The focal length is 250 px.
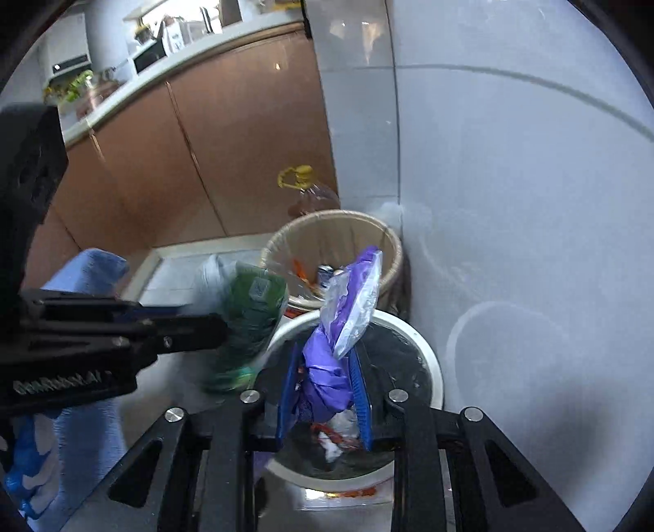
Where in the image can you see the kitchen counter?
(172, 61)

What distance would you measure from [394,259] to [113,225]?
3.469 ft

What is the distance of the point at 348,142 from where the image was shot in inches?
18.18

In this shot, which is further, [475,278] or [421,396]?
[421,396]

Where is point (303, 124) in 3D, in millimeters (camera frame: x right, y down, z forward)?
(-54, -434, 583)

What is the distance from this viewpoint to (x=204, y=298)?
0.14 m

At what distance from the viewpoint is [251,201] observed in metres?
0.79

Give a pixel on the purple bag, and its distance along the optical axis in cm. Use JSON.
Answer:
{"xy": [327, 368], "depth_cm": 10.6}

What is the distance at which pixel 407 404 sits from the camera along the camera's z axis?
7.0 centimetres

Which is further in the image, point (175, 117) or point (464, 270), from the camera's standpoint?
point (175, 117)

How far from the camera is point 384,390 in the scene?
8.1 centimetres

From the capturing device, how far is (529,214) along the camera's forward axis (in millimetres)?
96

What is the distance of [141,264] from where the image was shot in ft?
3.03

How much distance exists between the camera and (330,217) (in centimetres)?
57.2

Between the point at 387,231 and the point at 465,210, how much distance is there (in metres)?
0.32

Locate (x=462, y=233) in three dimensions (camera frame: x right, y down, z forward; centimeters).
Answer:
(12.8, -4.7, 20.1)

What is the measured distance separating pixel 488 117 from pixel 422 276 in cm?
29.4

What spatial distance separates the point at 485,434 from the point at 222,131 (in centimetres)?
81.2

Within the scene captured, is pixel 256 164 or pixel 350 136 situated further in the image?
pixel 256 164
